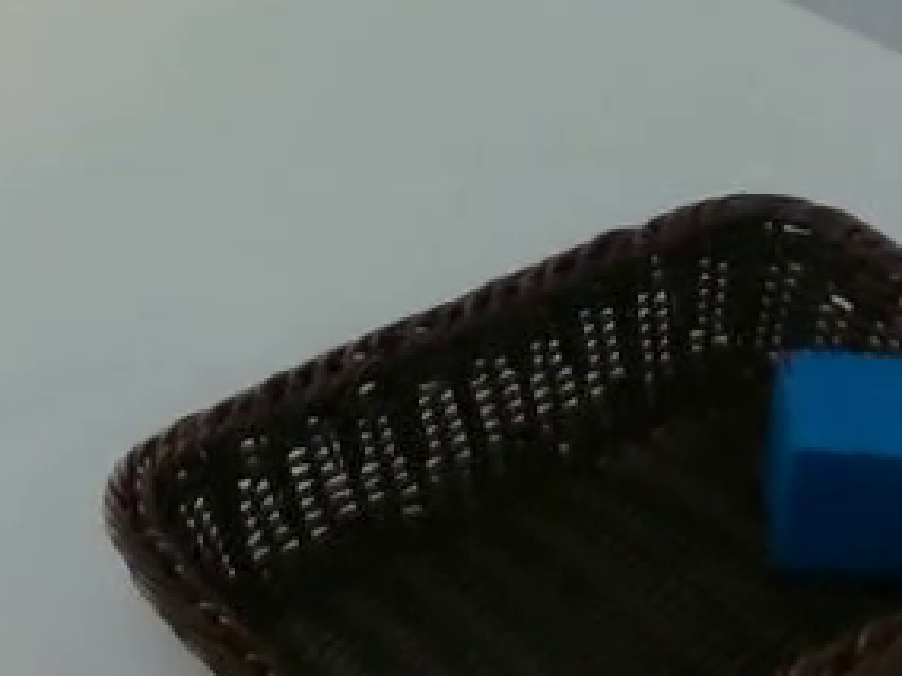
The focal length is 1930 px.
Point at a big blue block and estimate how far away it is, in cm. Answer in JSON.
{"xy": [868, 468], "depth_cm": 57.8}
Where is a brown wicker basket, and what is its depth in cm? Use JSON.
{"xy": [462, 547], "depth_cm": 63.1}
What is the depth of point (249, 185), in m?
0.833
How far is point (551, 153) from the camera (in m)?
0.846
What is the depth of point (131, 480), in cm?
58.0
